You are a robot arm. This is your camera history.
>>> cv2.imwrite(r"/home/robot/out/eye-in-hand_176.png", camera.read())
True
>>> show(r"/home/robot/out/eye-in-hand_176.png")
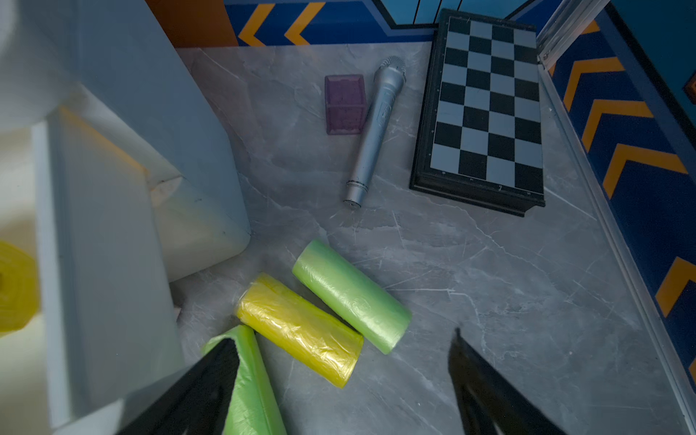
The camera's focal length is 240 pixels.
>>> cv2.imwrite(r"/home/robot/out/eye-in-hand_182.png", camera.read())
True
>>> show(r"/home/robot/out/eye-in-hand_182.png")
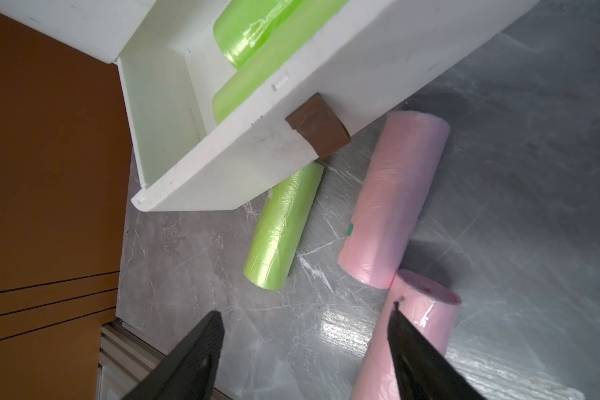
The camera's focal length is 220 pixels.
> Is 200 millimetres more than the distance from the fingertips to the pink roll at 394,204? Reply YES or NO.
YES
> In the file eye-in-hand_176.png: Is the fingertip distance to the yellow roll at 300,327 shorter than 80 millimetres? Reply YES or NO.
NO
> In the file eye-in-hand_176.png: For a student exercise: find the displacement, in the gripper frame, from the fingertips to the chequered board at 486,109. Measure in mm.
204 to the right; 56 up; 310 forward
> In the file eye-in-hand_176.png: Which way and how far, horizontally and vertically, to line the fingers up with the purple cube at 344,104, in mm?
3 to the right; 63 up
